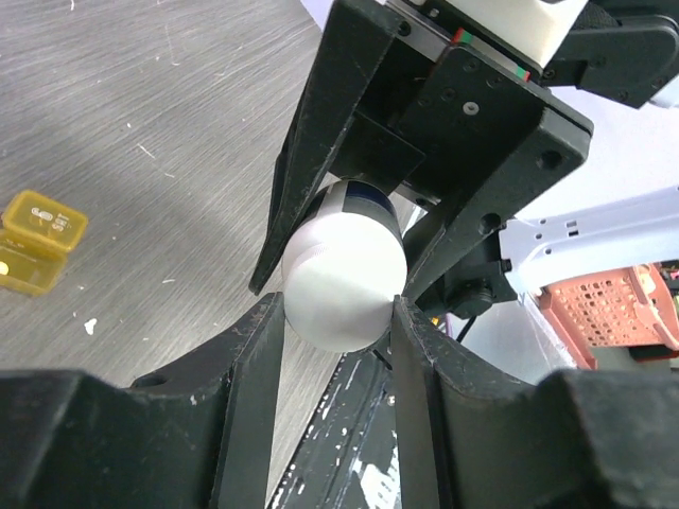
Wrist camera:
- How much distance separates the camera from the spot at column 168, row 239? No need to be exact.
- 0.34 m
- which is deeper the spot at column 404, row 44 or the spot at column 454, row 398
- the spot at column 404, row 44
- Estimate the camera's range to the spot at column 434, row 179. No need to be exact.
- 0.20 m
- Give the depth of the spot at column 103, row 102 relative to the camera. No need to be exact.
- 0.34 m
- Estimate the distance between the camera and the spot at column 123, row 314. No need to be exact.
- 0.30 m
- What's the depth to the spot at column 52, row 260? No need to be exact.
- 0.26 m
